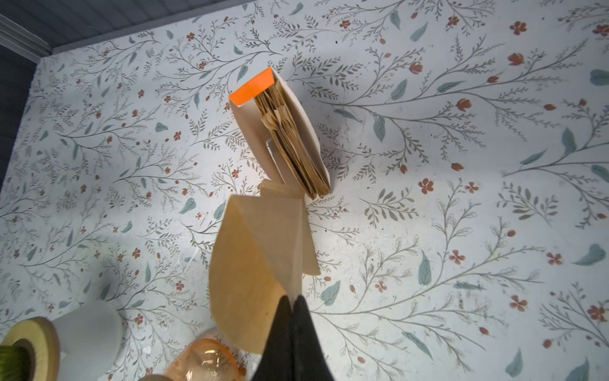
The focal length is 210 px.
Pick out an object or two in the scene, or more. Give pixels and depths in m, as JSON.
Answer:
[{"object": "counter", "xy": [461, 197], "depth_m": 0.245}, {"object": "open orange filter box", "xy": [254, 87], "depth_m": 0.217}]

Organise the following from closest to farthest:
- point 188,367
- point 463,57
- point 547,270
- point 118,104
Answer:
point 547,270 < point 463,57 < point 188,367 < point 118,104

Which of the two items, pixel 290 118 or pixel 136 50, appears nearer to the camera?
pixel 290 118

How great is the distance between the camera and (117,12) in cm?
49.0

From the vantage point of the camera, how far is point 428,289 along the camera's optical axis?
0.24 meters

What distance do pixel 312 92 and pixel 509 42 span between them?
0.24 meters

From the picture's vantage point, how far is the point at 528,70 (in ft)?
0.82

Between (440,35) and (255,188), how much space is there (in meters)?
0.32

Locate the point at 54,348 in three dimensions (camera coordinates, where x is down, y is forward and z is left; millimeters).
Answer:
(184, 257, 289)

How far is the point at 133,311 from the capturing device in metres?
0.34

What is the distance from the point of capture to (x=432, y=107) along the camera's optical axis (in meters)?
0.27

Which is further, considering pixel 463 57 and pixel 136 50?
pixel 136 50

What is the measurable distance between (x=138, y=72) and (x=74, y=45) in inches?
12.68

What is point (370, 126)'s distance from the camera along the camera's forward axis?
0.29 meters

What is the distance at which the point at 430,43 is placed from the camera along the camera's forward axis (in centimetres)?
28.7

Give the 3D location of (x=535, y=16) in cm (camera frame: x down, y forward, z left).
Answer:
(-19.0, 25.7, -29.1)

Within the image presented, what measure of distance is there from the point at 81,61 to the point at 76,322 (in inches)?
21.56

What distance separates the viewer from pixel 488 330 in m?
0.22
